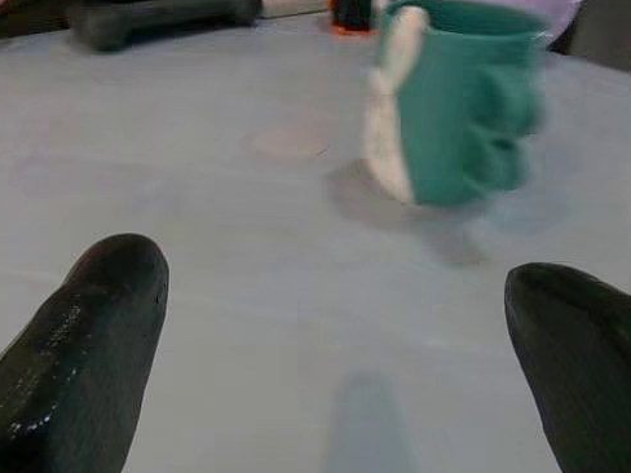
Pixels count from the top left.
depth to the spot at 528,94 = 23 centimeters
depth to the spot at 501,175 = 25 centimeters
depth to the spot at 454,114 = 25 centimeters
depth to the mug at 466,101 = 24 centimeters
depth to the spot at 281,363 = 19 centimeters
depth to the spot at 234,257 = 24 centimeters
